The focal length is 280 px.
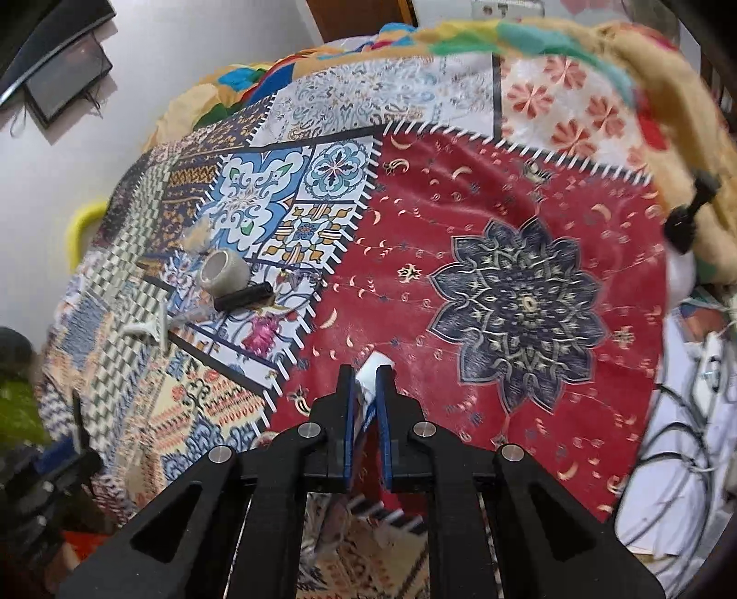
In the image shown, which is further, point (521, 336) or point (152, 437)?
point (152, 437)

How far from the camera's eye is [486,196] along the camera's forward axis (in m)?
0.17

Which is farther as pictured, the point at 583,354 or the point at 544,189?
the point at 544,189

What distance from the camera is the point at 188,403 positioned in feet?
0.55

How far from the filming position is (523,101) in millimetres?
154

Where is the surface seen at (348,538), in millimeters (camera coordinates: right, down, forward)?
(-5, 114, 104)

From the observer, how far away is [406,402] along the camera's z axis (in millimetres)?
93

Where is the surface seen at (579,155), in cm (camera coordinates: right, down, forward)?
(16.4, -11.1, 14.2)

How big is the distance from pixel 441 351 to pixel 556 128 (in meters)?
0.19

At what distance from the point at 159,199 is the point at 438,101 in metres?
0.40

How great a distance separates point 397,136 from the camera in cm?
19.4

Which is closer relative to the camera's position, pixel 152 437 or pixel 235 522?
pixel 235 522

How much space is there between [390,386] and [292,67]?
40.0 centimetres

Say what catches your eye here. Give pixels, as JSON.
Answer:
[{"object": "white tube", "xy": [368, 376]}]

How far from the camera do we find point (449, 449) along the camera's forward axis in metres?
0.07

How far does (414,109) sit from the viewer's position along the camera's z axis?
0.621 ft

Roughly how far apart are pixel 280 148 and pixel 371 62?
134mm

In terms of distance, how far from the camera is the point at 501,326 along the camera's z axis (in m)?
0.14
